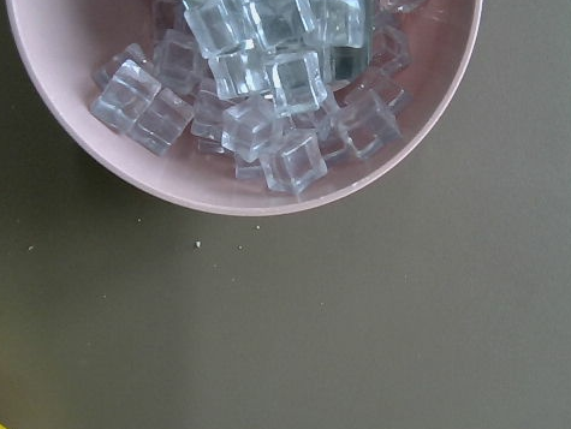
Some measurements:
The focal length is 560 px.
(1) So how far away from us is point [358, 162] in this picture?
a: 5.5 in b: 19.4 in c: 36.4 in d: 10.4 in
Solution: d: 10.4 in
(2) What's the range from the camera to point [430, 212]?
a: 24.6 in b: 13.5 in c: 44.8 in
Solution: b: 13.5 in
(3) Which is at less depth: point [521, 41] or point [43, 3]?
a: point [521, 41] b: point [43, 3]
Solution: b: point [43, 3]
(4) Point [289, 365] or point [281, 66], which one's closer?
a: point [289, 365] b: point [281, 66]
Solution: b: point [281, 66]
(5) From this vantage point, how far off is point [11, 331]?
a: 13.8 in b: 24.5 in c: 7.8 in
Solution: a: 13.8 in
